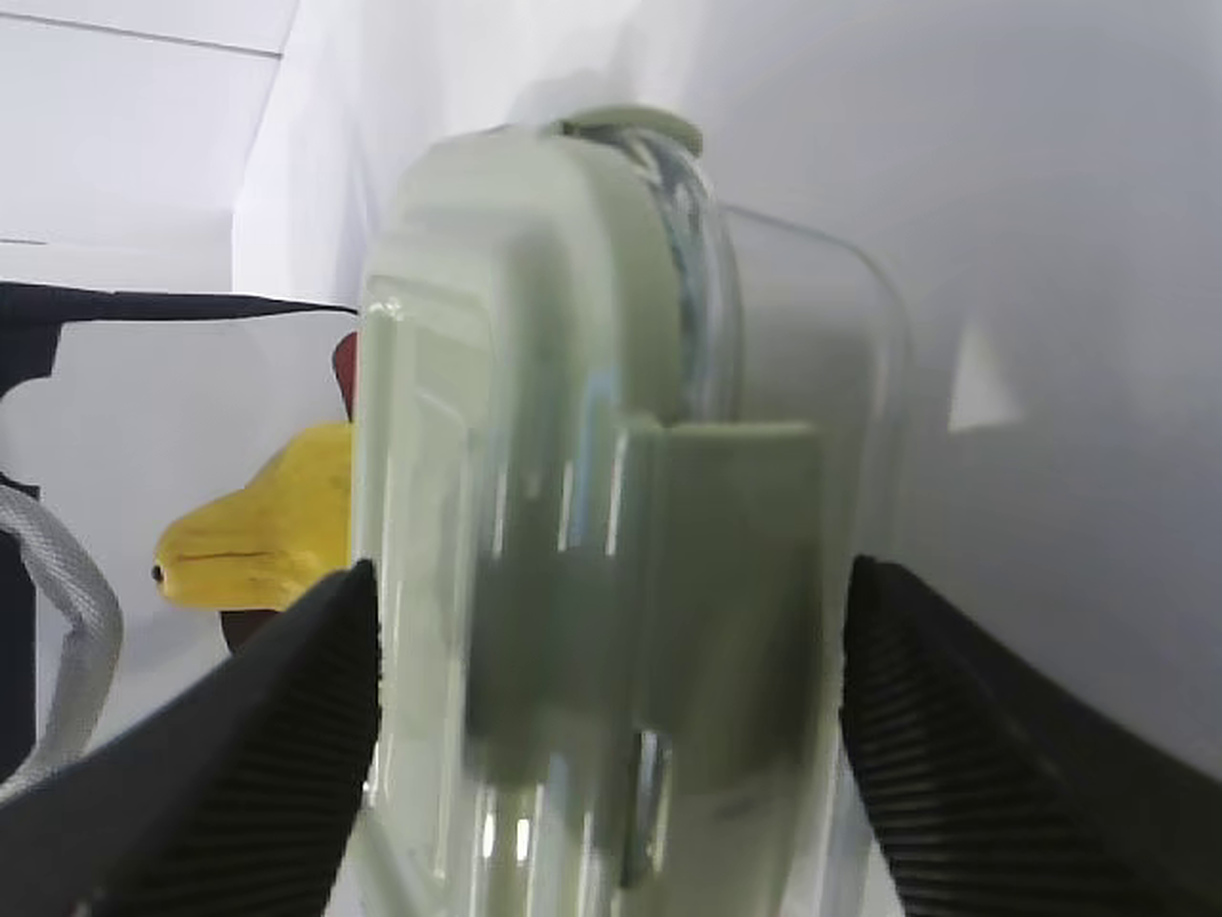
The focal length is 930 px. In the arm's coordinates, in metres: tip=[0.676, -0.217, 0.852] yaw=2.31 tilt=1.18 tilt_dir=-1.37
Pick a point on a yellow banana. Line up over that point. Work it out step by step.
Yellow banana: at (252, 549)
Going straight down, the gripper lands at: (869, 599)
Error right in the image ≈ -0.192 m
Error up in the image ≈ -0.001 m
Image right, in the arm's axes = (cos(yaw), sin(yaw)) = (cos(2.31), sin(2.31)) = (-0.674, 0.739)
Image up, in the arm's axes = (-sin(yaw), cos(yaw)) = (-0.739, -0.674)
Move = error right · image right + error up · image up = -0.192 · (-0.674, 0.739) + (-0.001) · (-0.739, -0.674) = (0.130, -0.141) m
Target = tip + move = (0.676, -0.217) + (0.130, -0.141) = (0.806, -0.358) m
Distance to move = √(0.130² + (-0.141)²) = 0.192 m
Lined up to begin with (within 0.02 m)? 0.192 ≥ 0.02, so no
